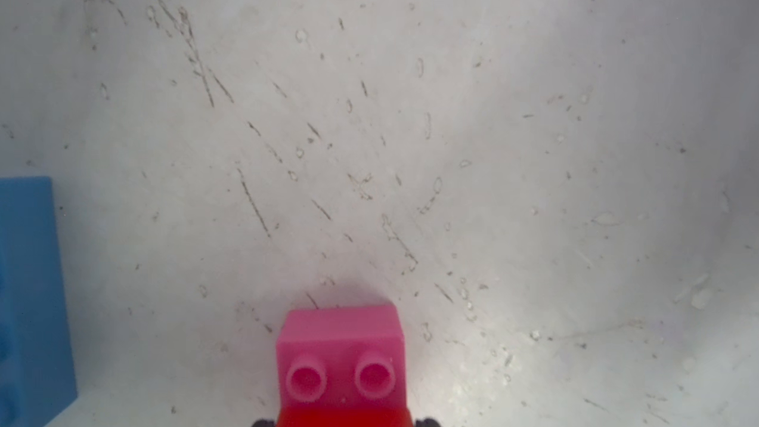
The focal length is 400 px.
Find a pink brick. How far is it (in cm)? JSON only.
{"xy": [340, 351], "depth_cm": 9.4}
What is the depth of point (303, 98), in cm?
10.8
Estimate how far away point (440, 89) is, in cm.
10.7
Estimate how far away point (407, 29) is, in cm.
10.6
